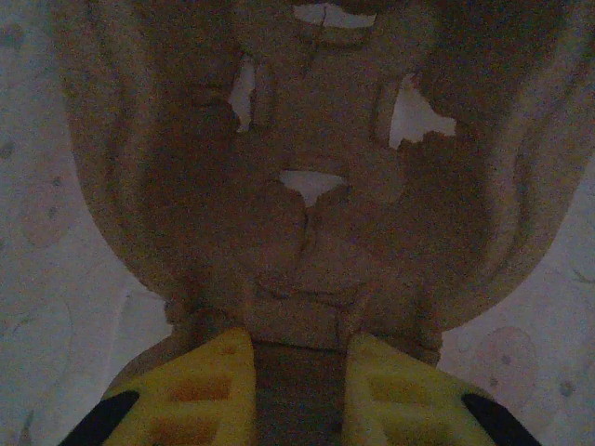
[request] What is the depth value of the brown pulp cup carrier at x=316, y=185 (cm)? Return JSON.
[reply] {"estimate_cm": 10.9}
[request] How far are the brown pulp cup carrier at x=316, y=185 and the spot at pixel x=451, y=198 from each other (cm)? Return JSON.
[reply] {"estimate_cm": 3.9}
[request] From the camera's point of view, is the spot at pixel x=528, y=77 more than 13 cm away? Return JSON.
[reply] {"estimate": false}
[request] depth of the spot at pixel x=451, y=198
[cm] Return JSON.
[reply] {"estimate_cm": 8.5}
